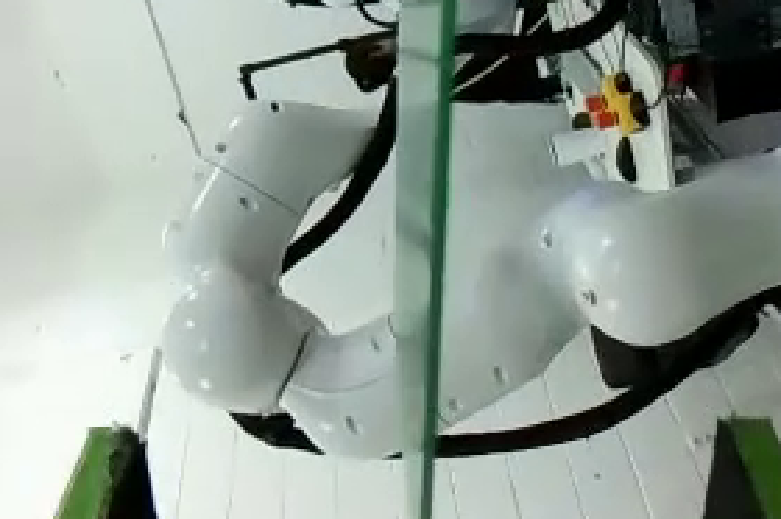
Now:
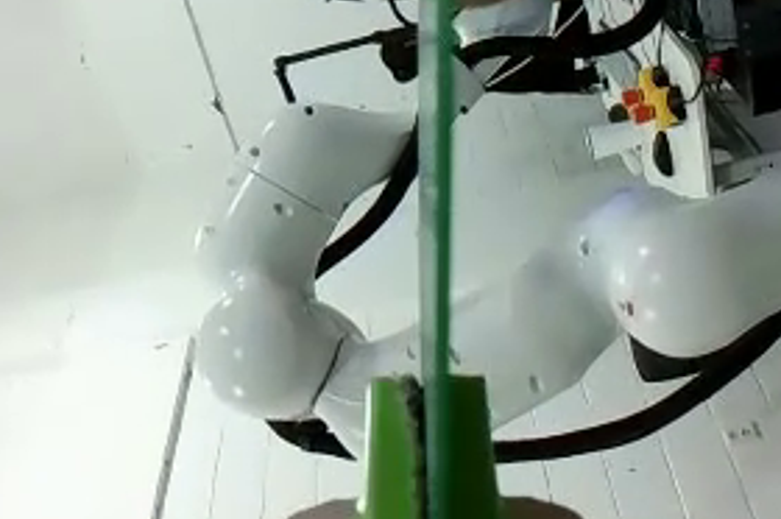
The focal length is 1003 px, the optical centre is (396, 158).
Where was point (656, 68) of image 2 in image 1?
[619, 74]
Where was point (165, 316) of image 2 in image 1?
[132, 327]
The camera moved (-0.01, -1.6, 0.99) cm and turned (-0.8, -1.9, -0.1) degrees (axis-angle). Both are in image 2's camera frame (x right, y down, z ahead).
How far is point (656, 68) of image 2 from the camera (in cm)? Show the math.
Same point in image 1: (619, 74)
Lens distortion: small
Corrected for the turn = (619, 74) rotated by (0.8, 1.9, 0.1) degrees = (655, 60)
Parallax in y = 60 - 68 = -8 px, too small to triangulate
Depth by eye: about 214.9 cm
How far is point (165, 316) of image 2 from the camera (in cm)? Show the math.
Same point in image 1: (132, 327)
Lens distortion: too large to triangulate
Depth by eye: about 440.1 cm
